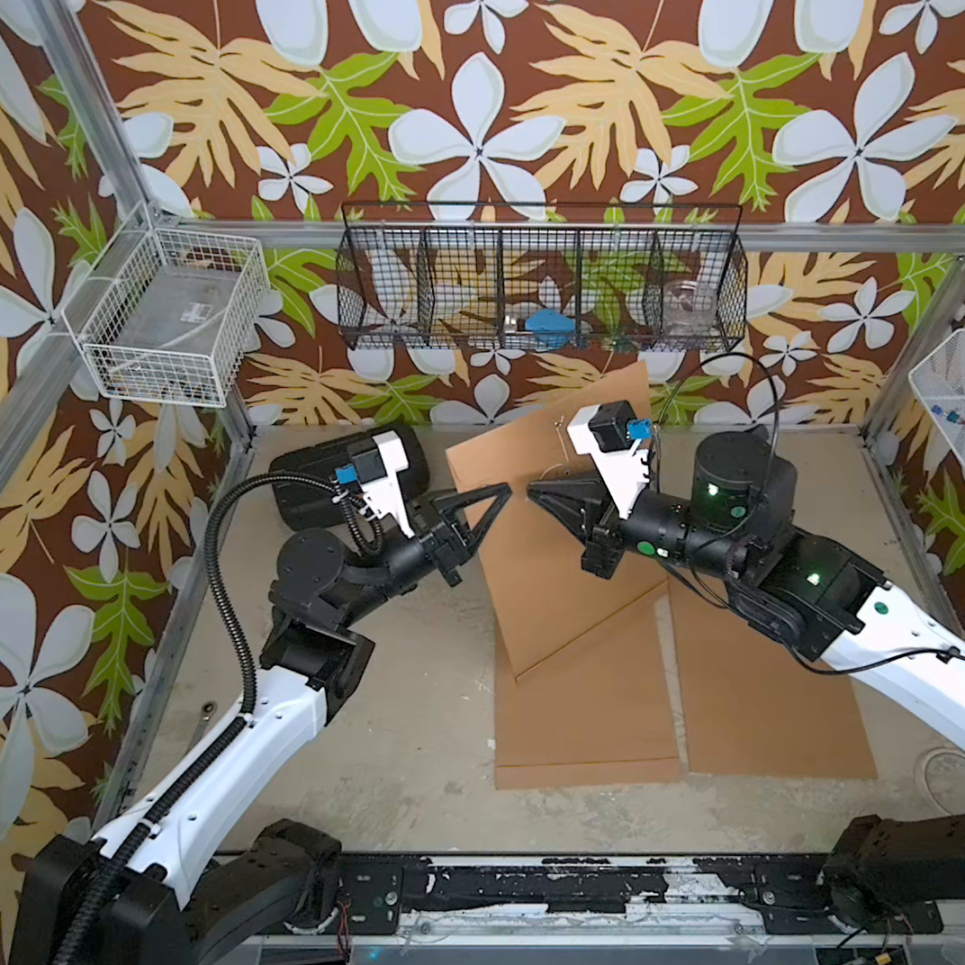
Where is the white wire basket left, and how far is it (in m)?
(191, 305), 0.885 m
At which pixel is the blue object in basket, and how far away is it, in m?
(550, 328), 0.958 m
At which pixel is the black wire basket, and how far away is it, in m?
(509, 277), 0.991 m
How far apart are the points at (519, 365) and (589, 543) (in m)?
0.643
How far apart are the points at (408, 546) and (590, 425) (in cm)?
21.3
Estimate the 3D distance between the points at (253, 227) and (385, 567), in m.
0.627
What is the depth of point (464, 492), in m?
0.636
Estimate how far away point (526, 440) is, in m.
0.638
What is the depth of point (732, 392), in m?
1.206
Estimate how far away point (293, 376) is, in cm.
118.1
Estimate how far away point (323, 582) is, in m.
0.531
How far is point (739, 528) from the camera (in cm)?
49.0
